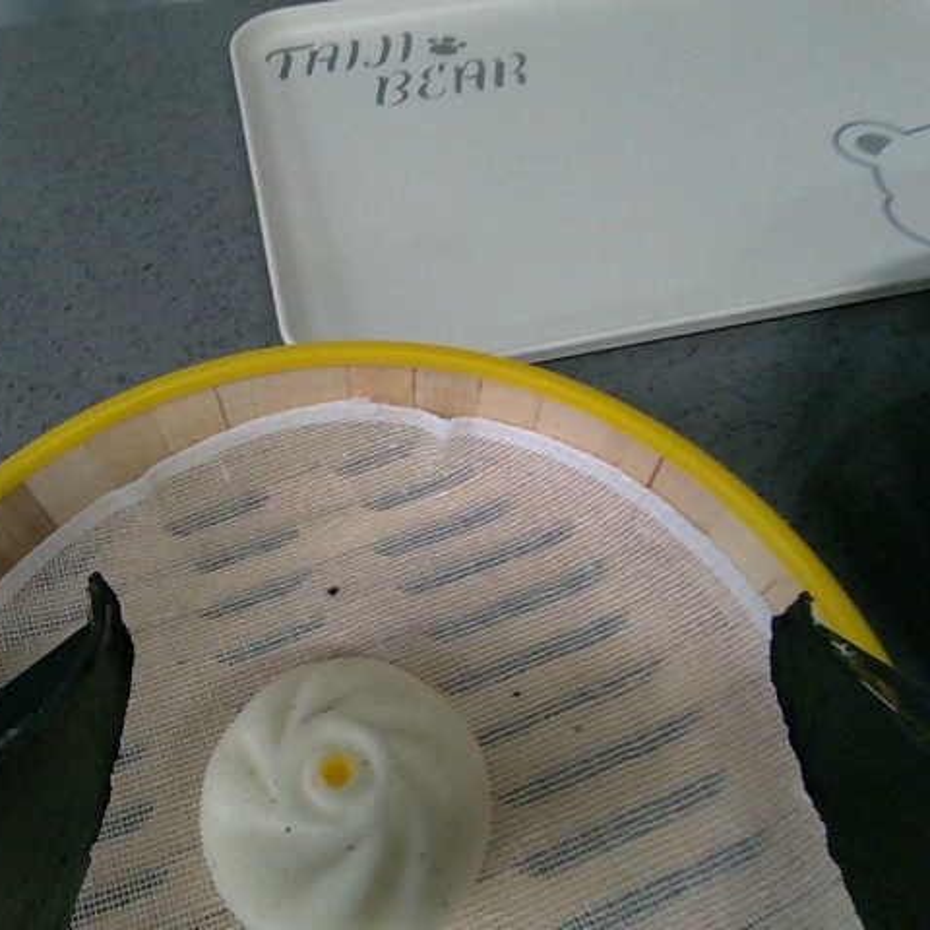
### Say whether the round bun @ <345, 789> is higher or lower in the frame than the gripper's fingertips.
Lower

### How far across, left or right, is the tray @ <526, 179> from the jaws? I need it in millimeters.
Right: 58 mm

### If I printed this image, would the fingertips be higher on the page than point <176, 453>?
No

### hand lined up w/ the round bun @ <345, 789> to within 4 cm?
No

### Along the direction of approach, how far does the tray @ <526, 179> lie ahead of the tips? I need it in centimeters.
Approx. 27.8 cm

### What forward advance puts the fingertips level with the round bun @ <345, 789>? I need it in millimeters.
Approx. 16 mm

